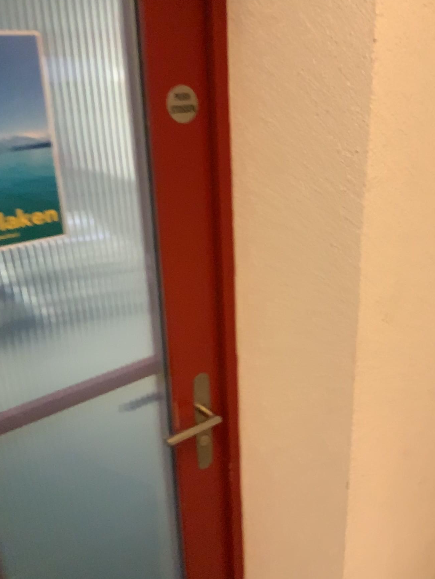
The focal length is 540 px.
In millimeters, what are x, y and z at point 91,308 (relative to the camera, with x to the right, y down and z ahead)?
(-521, 77, 2233)

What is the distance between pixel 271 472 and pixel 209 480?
0.56ft

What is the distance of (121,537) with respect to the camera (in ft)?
3.70

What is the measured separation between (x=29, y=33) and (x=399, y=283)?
66 centimetres

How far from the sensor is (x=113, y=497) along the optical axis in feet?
3.68

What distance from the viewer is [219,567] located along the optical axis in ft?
4.25

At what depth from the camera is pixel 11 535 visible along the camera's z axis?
3.46 feet

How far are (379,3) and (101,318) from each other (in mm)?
1777

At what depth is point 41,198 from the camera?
32.1 inches

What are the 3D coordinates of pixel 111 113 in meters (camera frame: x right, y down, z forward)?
(-0.38, -0.64, 1.93)

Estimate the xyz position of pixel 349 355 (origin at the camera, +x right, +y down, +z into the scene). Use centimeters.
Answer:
(20, 10, 83)

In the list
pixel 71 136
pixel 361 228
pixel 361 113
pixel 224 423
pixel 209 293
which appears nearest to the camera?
pixel 361 113

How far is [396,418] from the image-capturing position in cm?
97

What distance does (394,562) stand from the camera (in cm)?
113

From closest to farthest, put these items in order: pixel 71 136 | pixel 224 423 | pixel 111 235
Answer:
pixel 224 423
pixel 71 136
pixel 111 235

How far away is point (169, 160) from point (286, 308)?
0.32m

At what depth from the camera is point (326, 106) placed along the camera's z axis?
740 millimetres

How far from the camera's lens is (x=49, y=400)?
0.98 m

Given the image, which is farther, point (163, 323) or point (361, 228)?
point (163, 323)

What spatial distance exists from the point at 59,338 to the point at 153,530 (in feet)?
4.31

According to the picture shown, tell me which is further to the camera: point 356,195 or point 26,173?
point 26,173

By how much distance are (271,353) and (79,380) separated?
1.53 m
